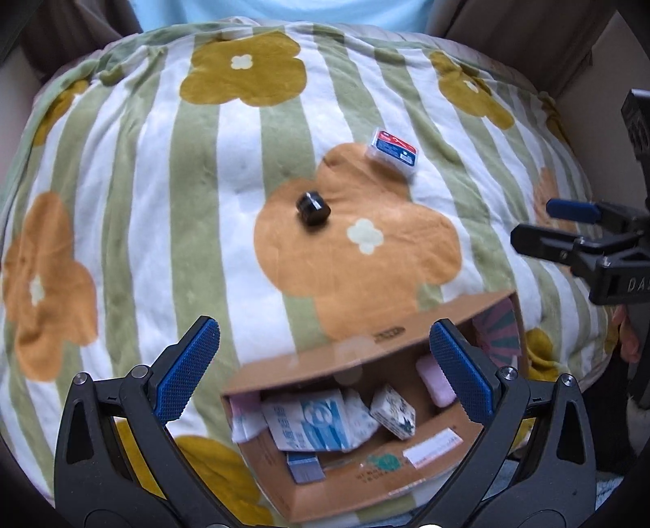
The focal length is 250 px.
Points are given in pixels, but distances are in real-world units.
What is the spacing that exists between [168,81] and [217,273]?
40.7 centimetres

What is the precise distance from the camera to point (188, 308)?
0.874 feet

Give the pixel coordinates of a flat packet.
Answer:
[392,151]

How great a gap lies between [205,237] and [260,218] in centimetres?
7.0

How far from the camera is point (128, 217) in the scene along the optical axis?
0.247 m

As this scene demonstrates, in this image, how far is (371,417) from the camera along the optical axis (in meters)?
0.262

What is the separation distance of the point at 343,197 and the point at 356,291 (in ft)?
0.391

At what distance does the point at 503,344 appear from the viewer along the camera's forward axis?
249mm

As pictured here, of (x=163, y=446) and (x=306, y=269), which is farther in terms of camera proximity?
(x=306, y=269)

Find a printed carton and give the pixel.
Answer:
(305, 423)

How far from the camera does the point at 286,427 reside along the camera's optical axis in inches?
9.55

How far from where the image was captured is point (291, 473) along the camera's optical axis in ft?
0.791

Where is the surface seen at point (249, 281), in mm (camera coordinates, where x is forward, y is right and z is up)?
(273, -86, -14)

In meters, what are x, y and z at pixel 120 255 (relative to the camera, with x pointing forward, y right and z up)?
(0.241, -0.263, 0.017)

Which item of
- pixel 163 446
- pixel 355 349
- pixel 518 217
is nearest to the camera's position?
pixel 163 446

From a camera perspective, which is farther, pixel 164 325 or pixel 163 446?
pixel 164 325

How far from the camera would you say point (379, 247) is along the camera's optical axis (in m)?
0.300

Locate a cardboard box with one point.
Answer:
(410,327)

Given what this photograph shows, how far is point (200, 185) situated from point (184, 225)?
53mm

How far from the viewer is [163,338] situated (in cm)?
26.7
